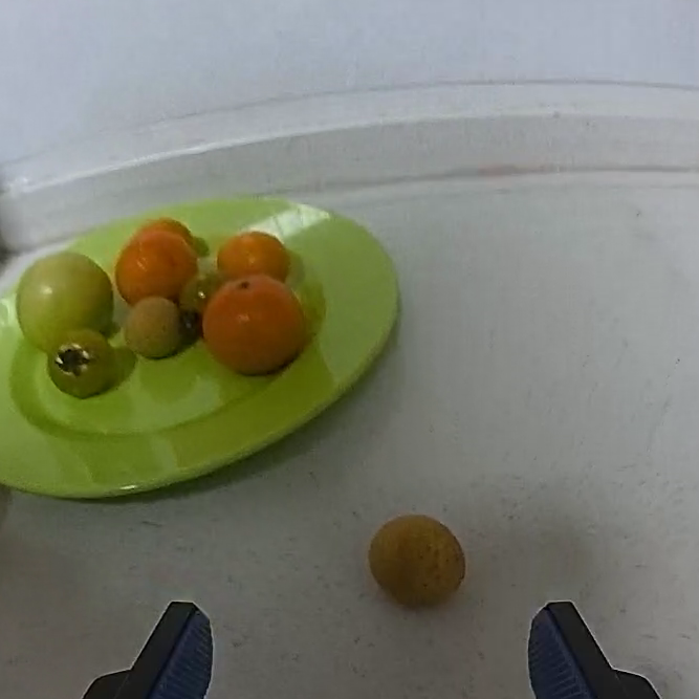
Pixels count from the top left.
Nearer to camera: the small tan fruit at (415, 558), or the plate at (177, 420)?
The small tan fruit
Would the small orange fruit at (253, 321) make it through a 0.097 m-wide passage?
Yes
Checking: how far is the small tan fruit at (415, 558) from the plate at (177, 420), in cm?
12 cm
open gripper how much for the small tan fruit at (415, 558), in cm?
3 cm
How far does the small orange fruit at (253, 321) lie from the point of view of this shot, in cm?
25 cm
